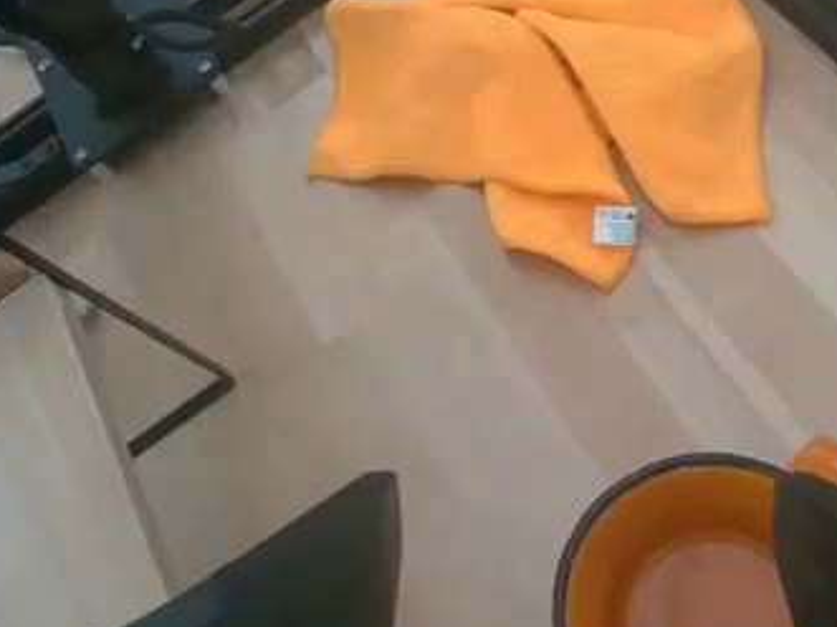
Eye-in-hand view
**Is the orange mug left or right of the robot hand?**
It's right for the orange mug.

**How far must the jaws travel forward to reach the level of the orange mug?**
8.3 in along the approach axis.

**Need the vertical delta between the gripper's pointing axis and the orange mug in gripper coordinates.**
Move 6.8 in down.

